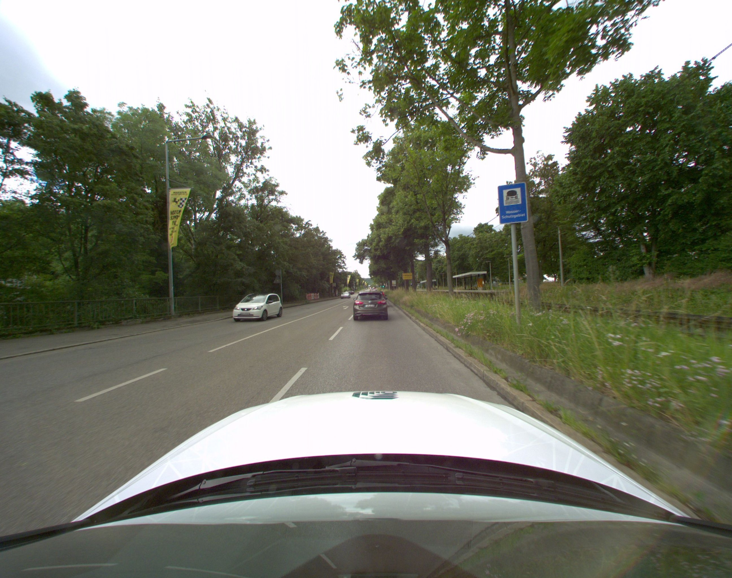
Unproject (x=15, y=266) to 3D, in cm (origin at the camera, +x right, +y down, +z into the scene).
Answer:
(-1660, -94, 1276)

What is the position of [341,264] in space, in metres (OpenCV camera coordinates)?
(-7.98, -6.21, 74.79)

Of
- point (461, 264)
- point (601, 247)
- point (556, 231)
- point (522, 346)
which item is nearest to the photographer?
point (522, 346)

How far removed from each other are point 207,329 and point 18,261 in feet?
32.6

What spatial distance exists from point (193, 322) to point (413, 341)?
11.9 metres

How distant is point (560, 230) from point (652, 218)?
8926mm

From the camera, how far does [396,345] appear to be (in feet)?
24.5

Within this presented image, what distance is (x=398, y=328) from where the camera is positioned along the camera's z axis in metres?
10.5

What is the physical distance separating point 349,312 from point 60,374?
14.9 meters

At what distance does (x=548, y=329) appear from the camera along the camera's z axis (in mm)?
4309

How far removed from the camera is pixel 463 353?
5.70 metres

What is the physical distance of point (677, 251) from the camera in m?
16.5

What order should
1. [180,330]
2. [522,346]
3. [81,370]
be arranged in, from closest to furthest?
[522,346]
[81,370]
[180,330]

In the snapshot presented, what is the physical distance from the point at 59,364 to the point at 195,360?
2.70 m

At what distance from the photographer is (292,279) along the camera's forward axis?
4195cm

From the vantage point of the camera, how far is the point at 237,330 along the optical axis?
10.6 m

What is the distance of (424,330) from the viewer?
995 centimetres

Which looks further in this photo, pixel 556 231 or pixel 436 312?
pixel 556 231

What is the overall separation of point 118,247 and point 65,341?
21.2 feet

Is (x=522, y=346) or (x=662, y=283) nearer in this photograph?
(x=522, y=346)

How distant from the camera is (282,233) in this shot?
35676 mm

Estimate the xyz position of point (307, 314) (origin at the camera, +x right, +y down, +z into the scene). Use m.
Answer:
(-4.34, 1.79, 18.57)

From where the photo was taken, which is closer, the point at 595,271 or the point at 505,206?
the point at 505,206
